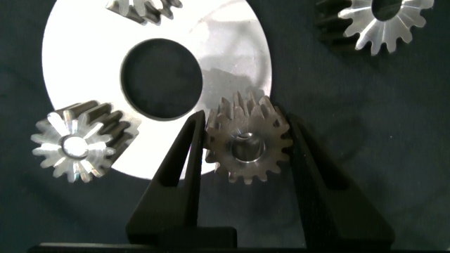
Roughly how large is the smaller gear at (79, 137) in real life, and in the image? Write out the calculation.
Actual span ≈ 4.4 cm
Opposite edges: (54, 167), (108, 104)
Apparent span = √((108 − 54)² + (167 − 104)²) = 83 px
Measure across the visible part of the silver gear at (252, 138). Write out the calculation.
Actual span ≈ 3.5 cm
Opposite edges: (207, 138), (282, 138)
Apparent span = 282 − 207 = 75 px
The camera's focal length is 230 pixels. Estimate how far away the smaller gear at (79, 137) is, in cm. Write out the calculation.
Distance = focal length × actual span / apparent span = 230 × 4.4 / 83 = 12.2 cm
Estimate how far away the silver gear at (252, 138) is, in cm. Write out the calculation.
Distance = focal length × actual span / apparent span = 230 × 3.5 / 75 = 10.7 cm
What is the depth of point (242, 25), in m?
0.136
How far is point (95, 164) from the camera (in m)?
0.124
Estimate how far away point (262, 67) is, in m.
0.145
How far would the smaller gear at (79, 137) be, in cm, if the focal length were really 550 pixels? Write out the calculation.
Distance = focal length × actual span / apparent span = 550 × 4.4 / 83 = 29.2 cm
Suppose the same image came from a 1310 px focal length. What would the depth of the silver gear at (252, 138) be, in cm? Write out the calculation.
Distance = focal length × actual span / apparent span = 1310 × 3.5 / 75 = 61.1 cm
